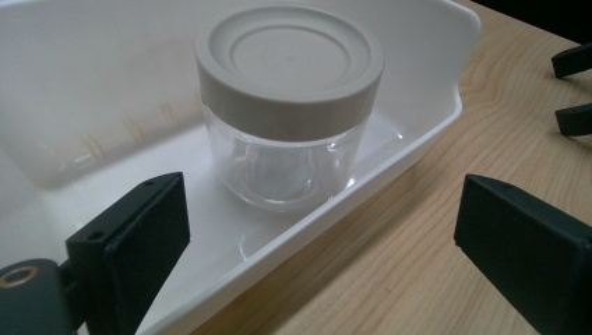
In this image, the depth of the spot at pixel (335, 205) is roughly 5.0 inches.
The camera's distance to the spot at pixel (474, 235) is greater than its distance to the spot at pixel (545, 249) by 0.9 inches.
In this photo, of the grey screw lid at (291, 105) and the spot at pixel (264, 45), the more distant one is the spot at pixel (264, 45).
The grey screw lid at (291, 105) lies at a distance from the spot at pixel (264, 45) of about 1.8 inches.
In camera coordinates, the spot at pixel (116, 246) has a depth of 2.4 inches.
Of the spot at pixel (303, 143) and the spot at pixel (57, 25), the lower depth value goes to the spot at pixel (303, 143).
